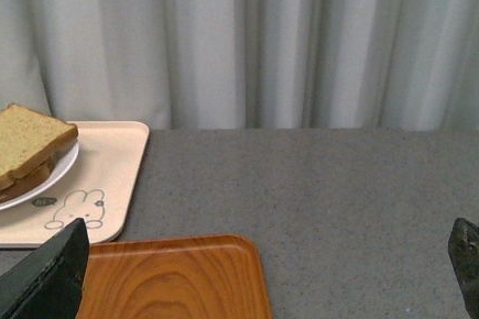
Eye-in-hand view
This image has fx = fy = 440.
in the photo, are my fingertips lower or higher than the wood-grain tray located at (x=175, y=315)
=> higher
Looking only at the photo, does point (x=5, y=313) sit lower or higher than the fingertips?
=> lower
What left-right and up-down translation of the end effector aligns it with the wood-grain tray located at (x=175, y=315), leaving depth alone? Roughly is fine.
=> left 5 centimetres; down 28 centimetres
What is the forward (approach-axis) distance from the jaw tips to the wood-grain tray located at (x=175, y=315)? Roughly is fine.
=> 19 centimetres
